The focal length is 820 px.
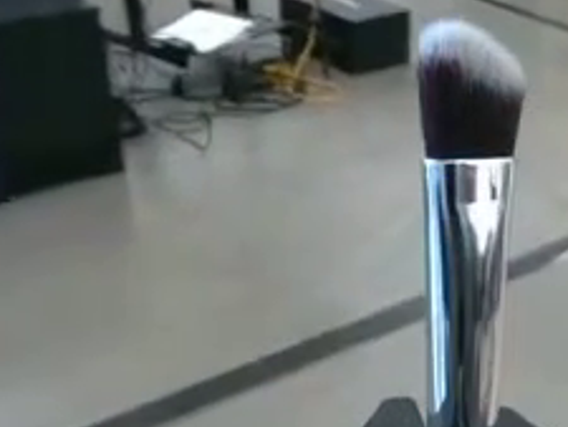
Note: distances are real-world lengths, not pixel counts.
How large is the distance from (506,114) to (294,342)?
5.345 ft

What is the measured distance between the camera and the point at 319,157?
2.46m

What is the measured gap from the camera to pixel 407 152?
247.4 centimetres

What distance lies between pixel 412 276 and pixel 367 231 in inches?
8.98

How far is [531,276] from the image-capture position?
1875 mm

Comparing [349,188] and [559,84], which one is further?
[559,84]

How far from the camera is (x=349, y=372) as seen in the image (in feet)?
5.26

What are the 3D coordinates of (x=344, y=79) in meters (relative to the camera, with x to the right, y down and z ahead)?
(0.228, -0.476, 3.011)

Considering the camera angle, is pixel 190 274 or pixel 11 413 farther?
pixel 190 274

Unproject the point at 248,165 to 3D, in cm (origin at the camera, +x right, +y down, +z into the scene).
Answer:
(-9.3, -13.3, 242.5)

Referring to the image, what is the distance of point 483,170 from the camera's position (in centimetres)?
8.8

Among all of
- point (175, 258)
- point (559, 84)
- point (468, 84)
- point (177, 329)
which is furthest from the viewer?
point (559, 84)

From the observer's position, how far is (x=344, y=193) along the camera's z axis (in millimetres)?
2261

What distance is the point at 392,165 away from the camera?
2393mm

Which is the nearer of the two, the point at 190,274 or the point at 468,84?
the point at 468,84

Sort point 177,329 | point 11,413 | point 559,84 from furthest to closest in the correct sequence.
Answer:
point 559,84 > point 177,329 > point 11,413

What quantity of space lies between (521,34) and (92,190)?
6.413 ft

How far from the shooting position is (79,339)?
5.732 feet

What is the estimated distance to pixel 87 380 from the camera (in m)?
1.63

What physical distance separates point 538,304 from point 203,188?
997 millimetres

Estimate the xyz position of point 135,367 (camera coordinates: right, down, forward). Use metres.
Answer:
(-0.292, 0.310, 1.658)

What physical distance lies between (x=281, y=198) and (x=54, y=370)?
81.3 centimetres

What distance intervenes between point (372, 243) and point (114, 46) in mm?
1441
